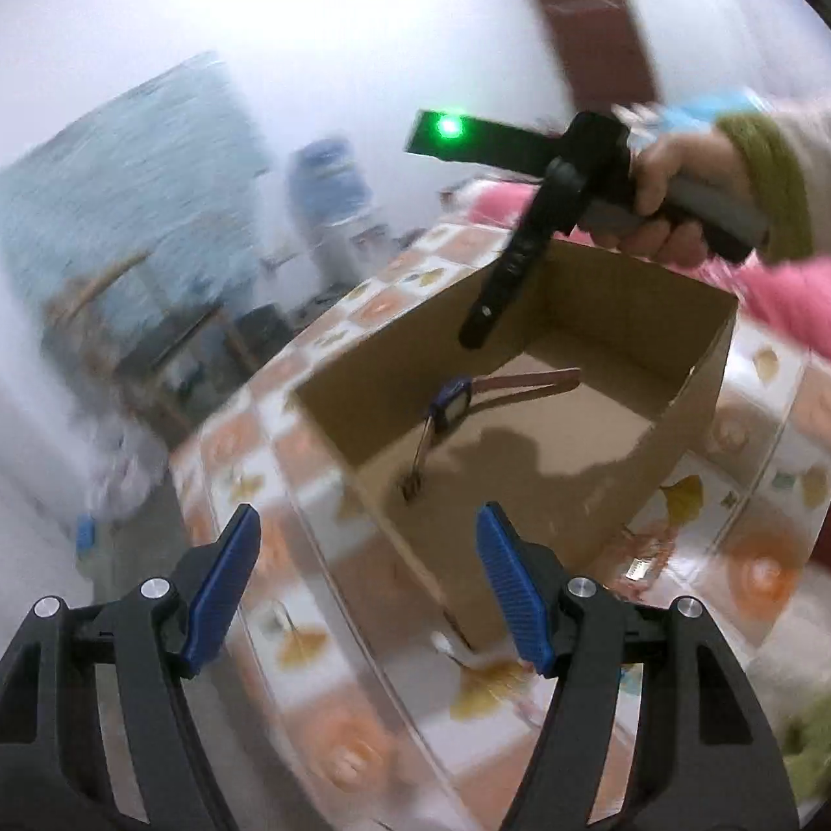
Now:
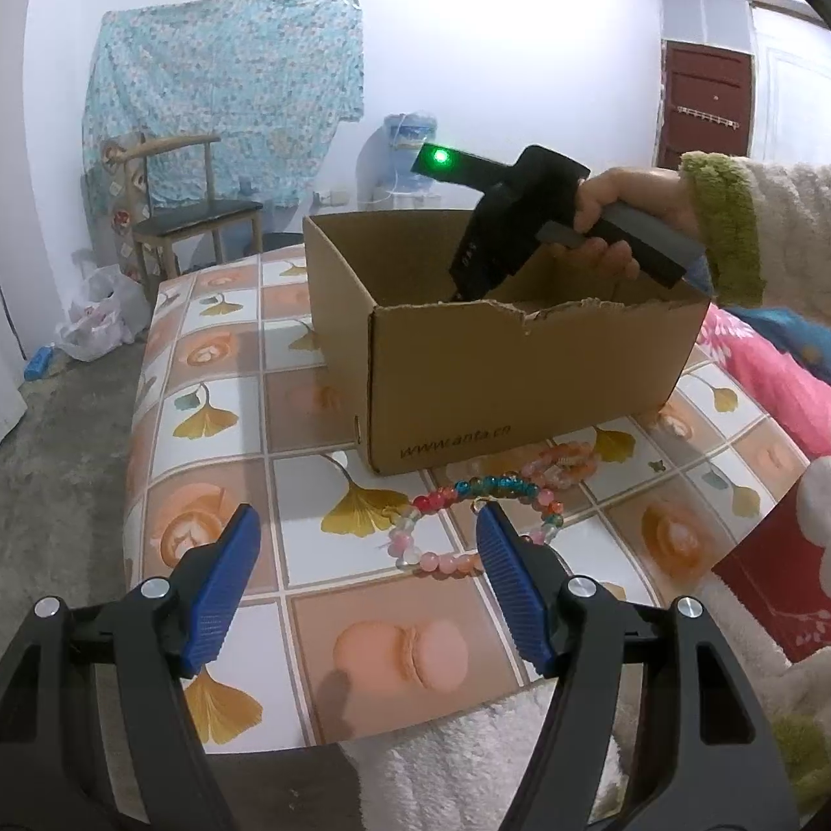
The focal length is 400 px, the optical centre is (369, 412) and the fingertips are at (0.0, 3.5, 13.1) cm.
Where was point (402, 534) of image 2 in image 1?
[525, 701]
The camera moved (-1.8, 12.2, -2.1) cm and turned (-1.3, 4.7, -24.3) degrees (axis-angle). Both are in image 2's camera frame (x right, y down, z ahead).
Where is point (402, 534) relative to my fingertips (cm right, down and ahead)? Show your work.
Same point in image 1: (525, 701)
Lens distortion: too large to triangulate
Depth ≈ 21.2 cm
Right of the camera ≈ 1.8 cm
Down from the camera ≈ 6.7 cm
Offset = (right, down, depth) − fingertips = (1.8, 6.7, 21.2) − (0.0, 3.5, 13.1) = (1.8, 3.2, 8.1) cm
Between the fingers? no
